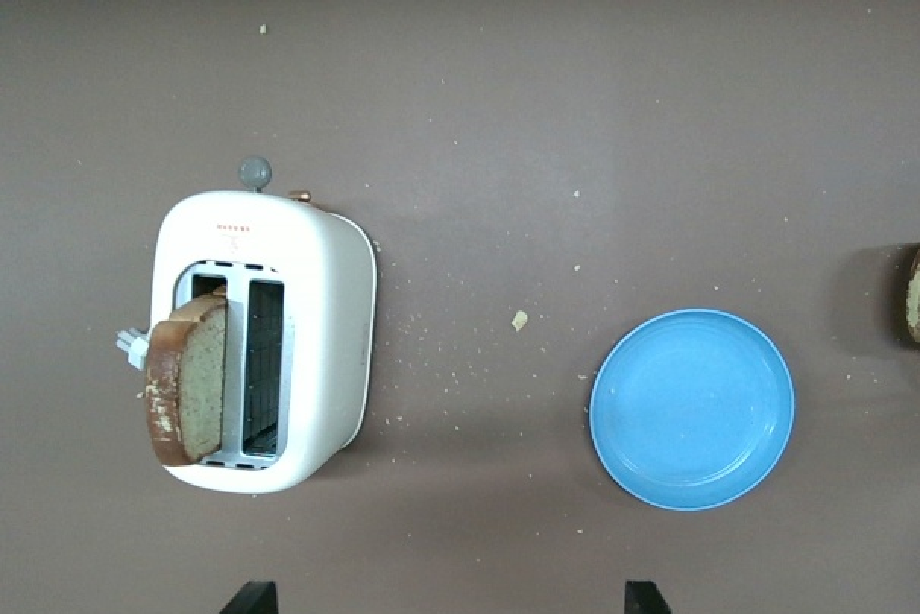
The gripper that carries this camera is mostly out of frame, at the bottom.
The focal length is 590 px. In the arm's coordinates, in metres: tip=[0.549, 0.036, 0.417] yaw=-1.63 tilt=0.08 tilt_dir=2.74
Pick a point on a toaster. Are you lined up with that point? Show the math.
Toaster: pixel (295, 269)
Going straight down, the gripper lands at: (491, 366)
Offset right in the image ≈ -0.132 m
Offset up in the image ≈ 0.095 m
Image right, in the arm's axes = (cos(yaw), sin(yaw)) = (cos(-1.63), sin(-1.63)) = (-0.059, -0.998)
Image up, in the arm's axes = (-sin(yaw), cos(yaw)) = (0.998, -0.059)
Move = offset right × image right + offset up × image up = -0.132 × (-0.059, -0.998) + 0.095 × (0.998, -0.059) = (0.103, 0.126) m
Goal = tip + move = (0.549, 0.036) + (0.103, 0.126) = (0.652, 0.162) m
Length of the move = √(0.103² + 0.126²) = 0.163 m
Lined up (within 0.02 m)? 0.163 ≥ 0.02, so no
